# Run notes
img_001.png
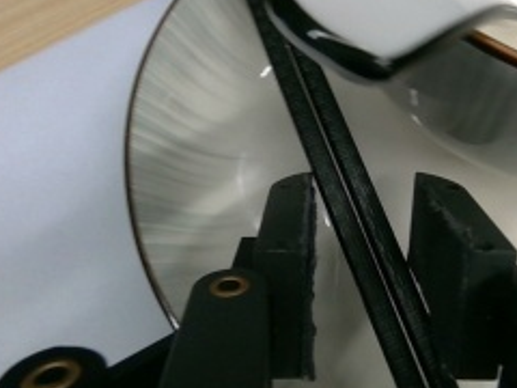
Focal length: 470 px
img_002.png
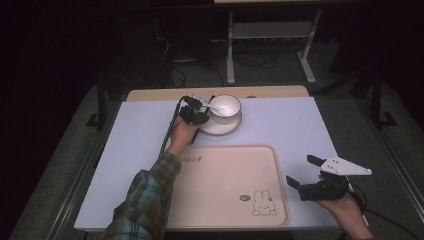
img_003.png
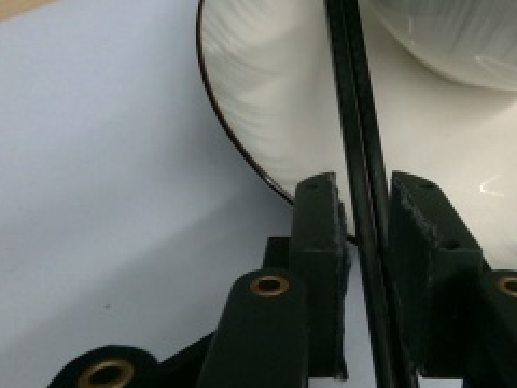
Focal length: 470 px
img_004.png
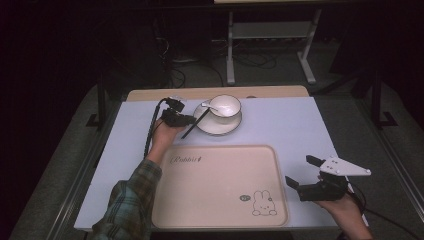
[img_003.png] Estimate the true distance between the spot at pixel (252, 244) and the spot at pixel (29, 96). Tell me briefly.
~10 cm
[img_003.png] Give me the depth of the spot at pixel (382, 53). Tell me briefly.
Close to 18 cm.
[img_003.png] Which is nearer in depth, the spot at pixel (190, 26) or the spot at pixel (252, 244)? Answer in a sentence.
The spot at pixel (252, 244) is nearer the lens.
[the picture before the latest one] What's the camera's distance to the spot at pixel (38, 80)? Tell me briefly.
Maybe 18 cm.
